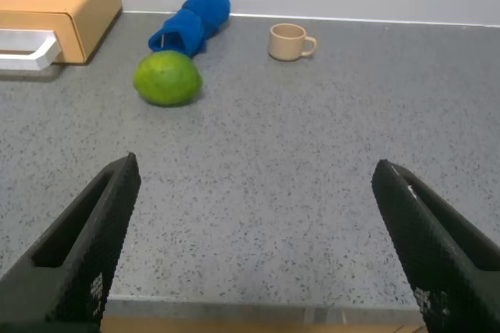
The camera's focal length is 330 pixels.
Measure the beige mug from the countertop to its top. 4.3 cm.
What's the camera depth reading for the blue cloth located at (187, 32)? 47.3 cm.
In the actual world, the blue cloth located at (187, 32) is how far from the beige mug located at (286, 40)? 14.8 cm.
